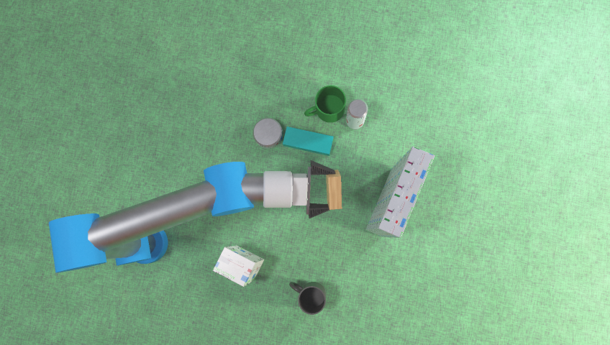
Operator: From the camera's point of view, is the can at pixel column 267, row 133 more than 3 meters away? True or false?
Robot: false
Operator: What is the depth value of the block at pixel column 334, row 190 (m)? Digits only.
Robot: 0.91
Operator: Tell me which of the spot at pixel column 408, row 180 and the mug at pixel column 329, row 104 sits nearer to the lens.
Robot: spot at pixel column 408, row 180
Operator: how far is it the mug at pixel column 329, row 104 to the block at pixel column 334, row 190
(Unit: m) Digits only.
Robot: 0.47
